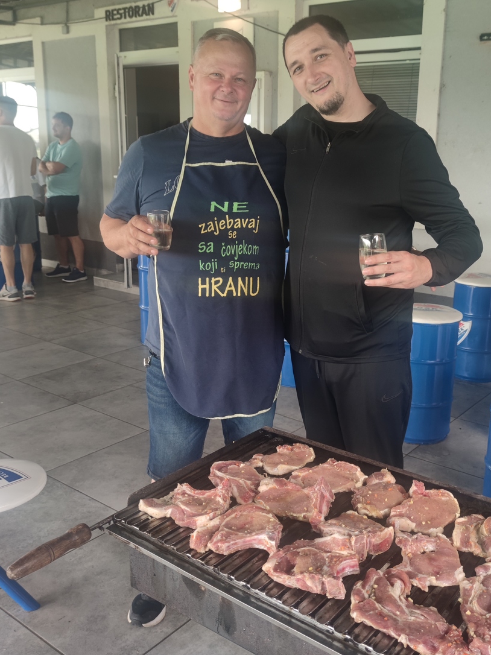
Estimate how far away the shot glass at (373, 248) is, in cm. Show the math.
Edges: (371, 233), (374, 279)
Actual size ≈ 10.6 cm
Apparent size = sqrt((374 - 371)^2 + (279 - 233)^2) = 46 px
Focal length ≈ 610 px
Distance = focal length * actual size / apparent size = 610 * 10.6 / 46 = 140.6 cm
